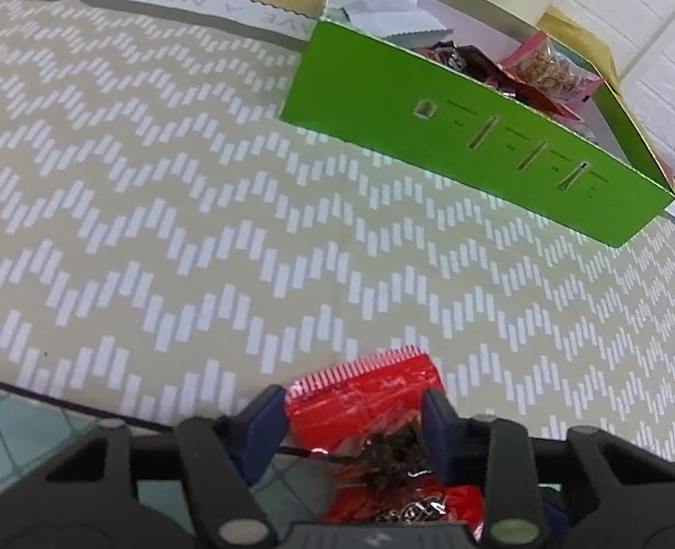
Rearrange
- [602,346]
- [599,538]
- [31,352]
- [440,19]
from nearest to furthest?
[599,538] < [31,352] < [602,346] < [440,19]

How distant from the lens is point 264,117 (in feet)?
0.83

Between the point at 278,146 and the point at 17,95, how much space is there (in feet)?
0.52

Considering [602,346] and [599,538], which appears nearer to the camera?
[599,538]

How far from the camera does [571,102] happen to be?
384 millimetres

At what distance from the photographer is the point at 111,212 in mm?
185

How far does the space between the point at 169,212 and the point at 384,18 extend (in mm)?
158

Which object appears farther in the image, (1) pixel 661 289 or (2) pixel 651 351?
(1) pixel 661 289

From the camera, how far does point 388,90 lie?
23.4cm

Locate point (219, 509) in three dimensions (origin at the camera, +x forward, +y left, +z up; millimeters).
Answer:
(65, 20, -37)

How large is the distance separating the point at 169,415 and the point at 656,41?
0.91m

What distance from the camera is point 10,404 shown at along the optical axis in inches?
5.01

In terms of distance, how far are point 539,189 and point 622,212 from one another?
7.6cm

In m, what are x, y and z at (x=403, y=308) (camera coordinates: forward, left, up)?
(0.213, -0.030, -0.016)

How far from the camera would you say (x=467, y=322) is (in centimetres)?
22.2

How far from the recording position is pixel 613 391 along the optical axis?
0.766ft

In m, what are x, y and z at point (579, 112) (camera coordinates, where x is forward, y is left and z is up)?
(0.400, -0.240, 0.166)

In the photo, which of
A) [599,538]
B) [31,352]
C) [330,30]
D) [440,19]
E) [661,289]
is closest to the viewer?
[599,538]

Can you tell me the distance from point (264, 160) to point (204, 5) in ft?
0.60

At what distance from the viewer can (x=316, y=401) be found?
0.15m

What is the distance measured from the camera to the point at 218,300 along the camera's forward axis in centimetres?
18.1

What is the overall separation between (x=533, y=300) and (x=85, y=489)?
243 millimetres

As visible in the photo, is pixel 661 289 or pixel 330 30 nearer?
pixel 330 30
